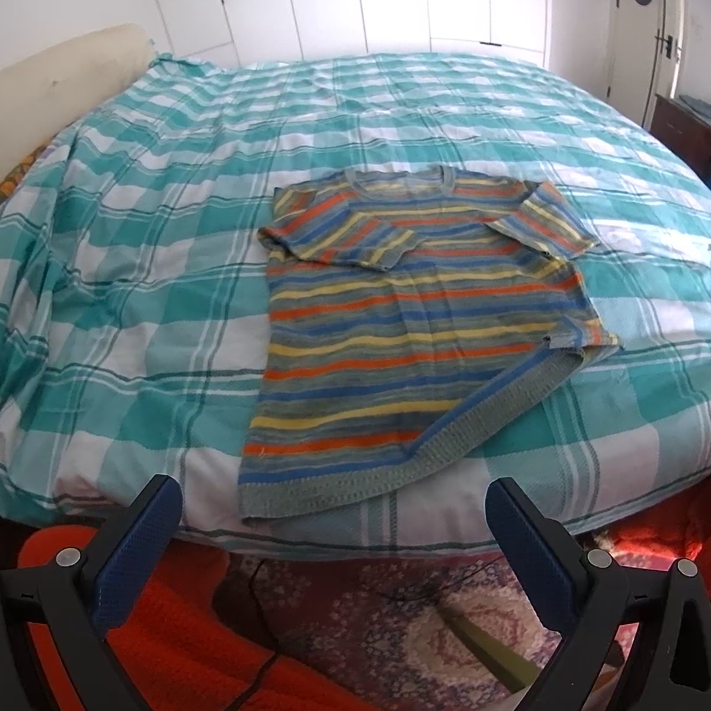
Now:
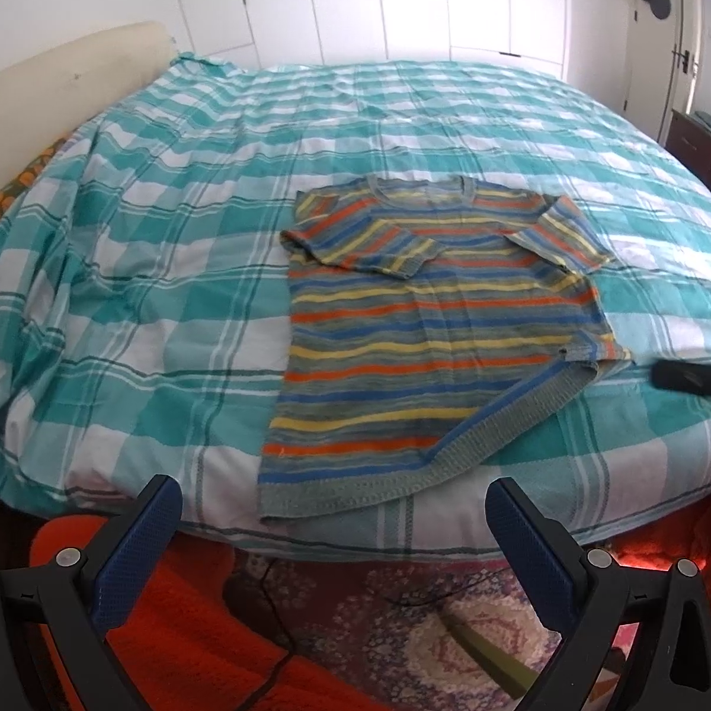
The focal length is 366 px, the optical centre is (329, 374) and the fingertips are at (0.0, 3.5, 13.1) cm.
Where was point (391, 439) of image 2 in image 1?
[373, 435]
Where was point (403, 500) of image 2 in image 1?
[386, 497]
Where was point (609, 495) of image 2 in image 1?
[600, 484]
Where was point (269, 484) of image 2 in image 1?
[250, 485]
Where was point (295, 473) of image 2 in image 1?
[276, 472]
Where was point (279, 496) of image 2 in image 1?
[260, 496]
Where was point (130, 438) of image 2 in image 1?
[114, 443]
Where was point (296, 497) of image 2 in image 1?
[277, 497]
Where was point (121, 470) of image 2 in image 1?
[105, 475]
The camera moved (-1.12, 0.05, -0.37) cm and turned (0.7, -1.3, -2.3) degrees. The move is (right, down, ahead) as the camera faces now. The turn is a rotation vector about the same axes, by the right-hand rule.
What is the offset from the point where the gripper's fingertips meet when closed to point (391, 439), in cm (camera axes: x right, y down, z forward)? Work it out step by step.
In image 1: (373, 435)
Lens distortion: too large to triangulate
Depth by eye ≈ 28.8 cm
Right of the camera = (x − centre x) × depth ÷ focal length = (391 − 329) × 28.8 ÷ 366 = 4.9 cm
Down from the camera = (y − centre y) × depth ÷ focal length = (439 − 374) × 28.8 ÷ 366 = 5.1 cm
Offset = (right, down, depth) − fingertips = (4.9, 5.1, 28.8) − (0.0, 3.5, 13.1) = (4.9, 1.6, 15.7) cm
If I closed now, would that point be between the fingertips? no
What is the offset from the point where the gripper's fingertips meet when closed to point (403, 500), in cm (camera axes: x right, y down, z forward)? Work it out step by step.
In image 1: (386, 497)
Lens distortion: too large to triangulate
Depth by eye ≈ 25.8 cm
Right of the camera ≈ 5.5 cm
Down from the camera ≈ 9.5 cm
Offset = (right, down, depth) − fingertips = (5.5, 9.5, 25.8) − (0.0, 3.5, 13.1) = (5.5, 6.0, 12.7) cm
If I closed now, would that point be between the fingertips? no
